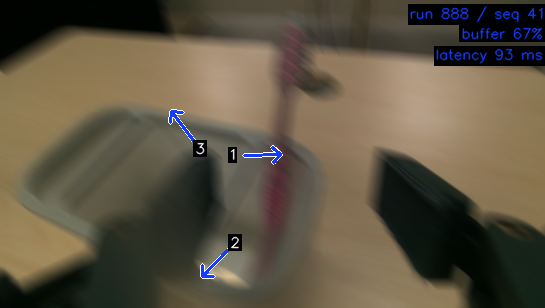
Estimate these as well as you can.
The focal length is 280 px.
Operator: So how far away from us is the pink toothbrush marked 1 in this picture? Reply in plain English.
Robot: From where the picture was taken, the pink toothbrush marked 1 is about 13.2 centimetres away.
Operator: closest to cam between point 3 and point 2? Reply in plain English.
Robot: Checking point 3 against point 2, the one with less depth is point 2.
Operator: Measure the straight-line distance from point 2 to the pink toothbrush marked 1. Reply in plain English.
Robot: In the real scene, point 2 and the pink toothbrush marked 1 are separated by 6.4 centimetres, point to point.
